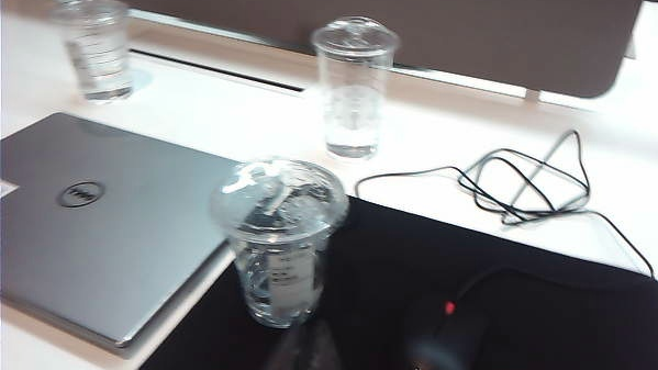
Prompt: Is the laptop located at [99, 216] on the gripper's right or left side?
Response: left

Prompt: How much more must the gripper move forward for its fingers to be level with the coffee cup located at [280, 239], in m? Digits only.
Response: 0.179

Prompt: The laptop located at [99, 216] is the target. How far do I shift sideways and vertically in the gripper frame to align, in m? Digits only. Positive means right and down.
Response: -0.236, 0.214

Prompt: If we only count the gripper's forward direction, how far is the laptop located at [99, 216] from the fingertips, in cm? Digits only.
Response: 29.5

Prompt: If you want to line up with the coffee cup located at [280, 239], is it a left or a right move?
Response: left

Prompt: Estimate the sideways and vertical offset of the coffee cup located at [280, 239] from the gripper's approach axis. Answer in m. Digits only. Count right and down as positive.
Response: -0.044, 0.135

